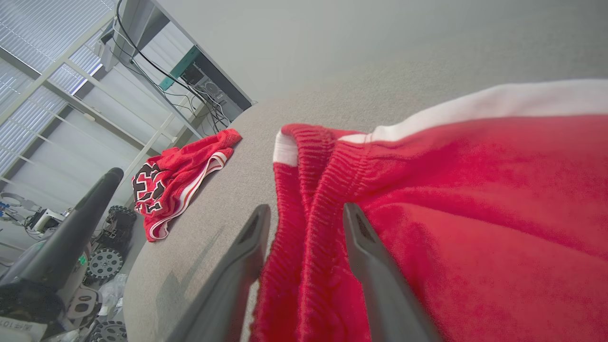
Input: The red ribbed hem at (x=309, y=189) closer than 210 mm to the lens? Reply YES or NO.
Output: YES
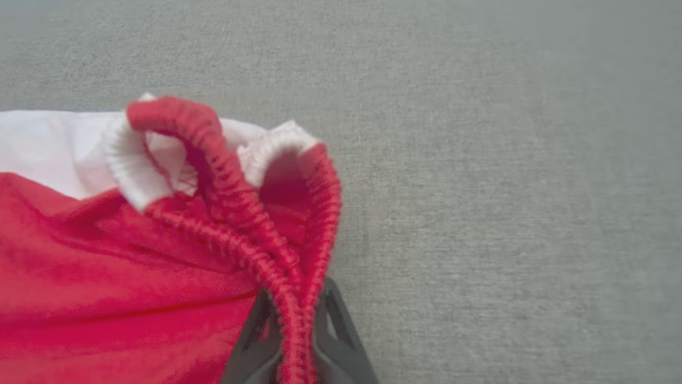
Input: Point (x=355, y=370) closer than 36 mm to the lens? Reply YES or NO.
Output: NO
